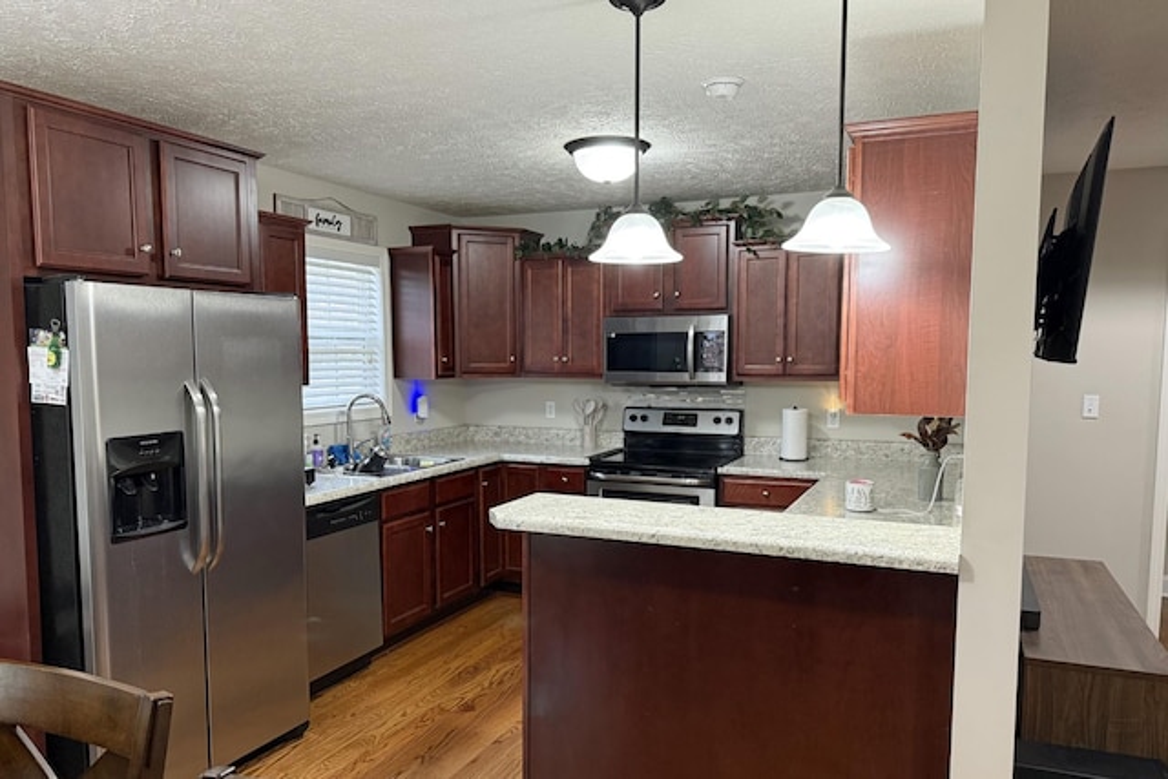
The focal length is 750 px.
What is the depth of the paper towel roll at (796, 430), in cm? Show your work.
Edge pixels: (794, 406), (794, 461)
Physical span ≈ 31.7 cm
Span in the image = 461 − 406 = 55 px
Depth = focal length × physical span ÷ span in the image = 750 × 31.7 ÷ 55 = 432.3 cm
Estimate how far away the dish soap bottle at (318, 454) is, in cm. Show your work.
Edge pixels: (314, 434), (320, 469)
Physical span ≈ 18.6 cm
Span in the image = √((320 − 314)² + (469 − 434)²) = 36 px
Depth = focal length × physical span ÷ span in the image = 750 × 18.6 ÷ 36 = 387.5 cm
